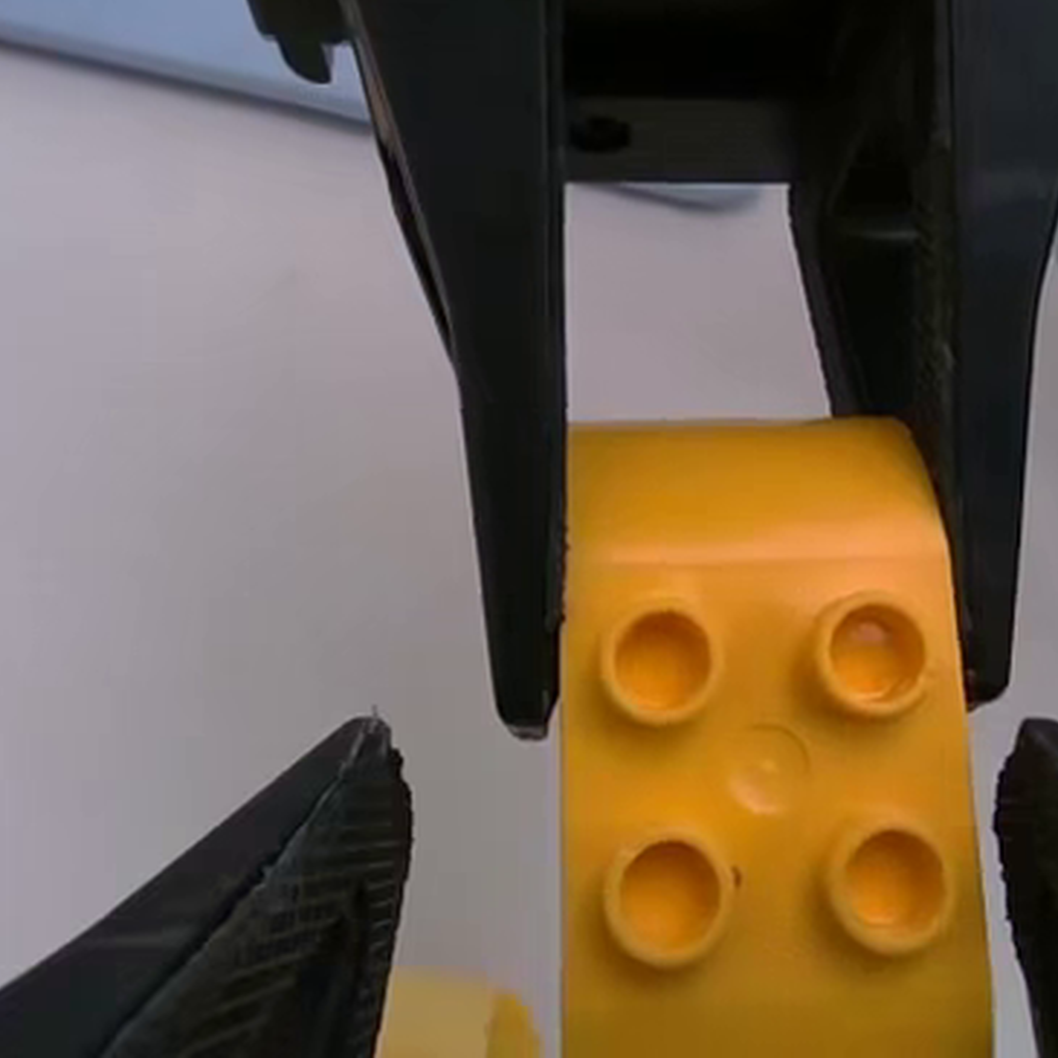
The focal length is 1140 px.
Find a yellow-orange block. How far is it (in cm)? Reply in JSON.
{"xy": [766, 755], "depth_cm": 8.3}
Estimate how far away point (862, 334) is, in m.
0.127
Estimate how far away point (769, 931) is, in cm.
8.0
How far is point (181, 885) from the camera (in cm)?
6.5
